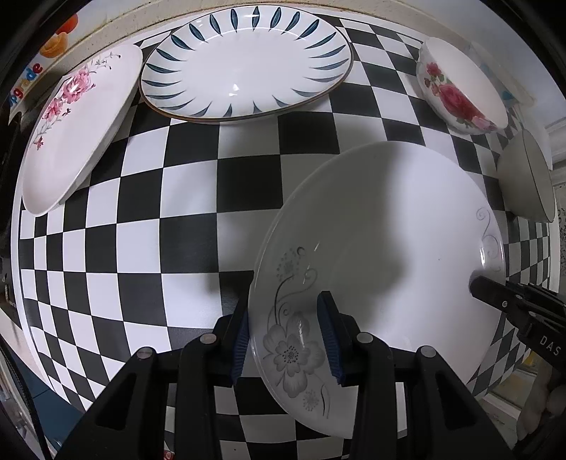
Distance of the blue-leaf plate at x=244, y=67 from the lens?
It's 152 mm away.
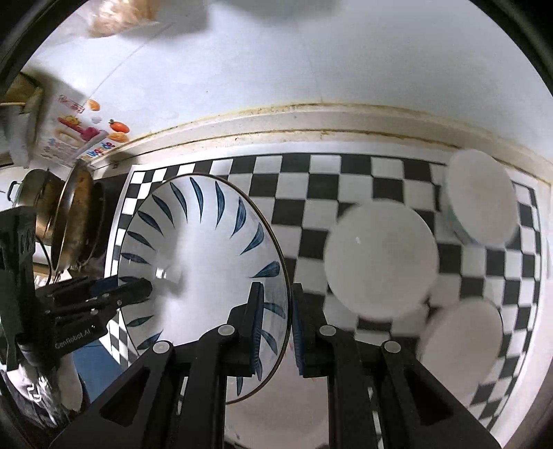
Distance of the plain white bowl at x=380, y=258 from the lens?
It's 181 mm away.
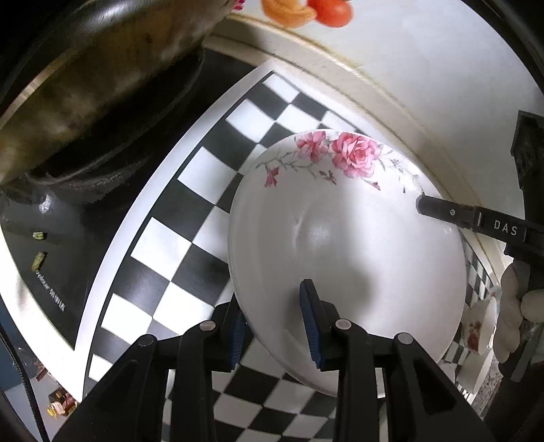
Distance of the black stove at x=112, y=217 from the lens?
It's 163 mm away.
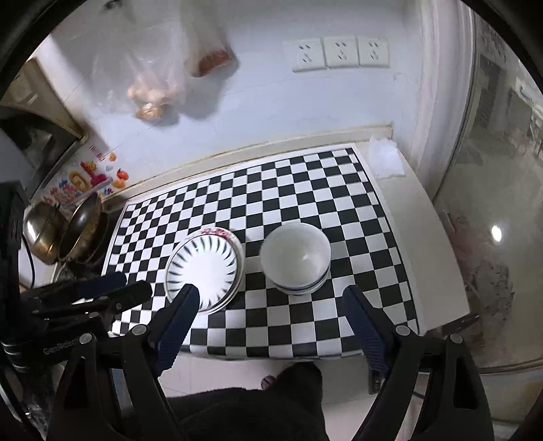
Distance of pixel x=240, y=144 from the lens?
It's 617 mm away.
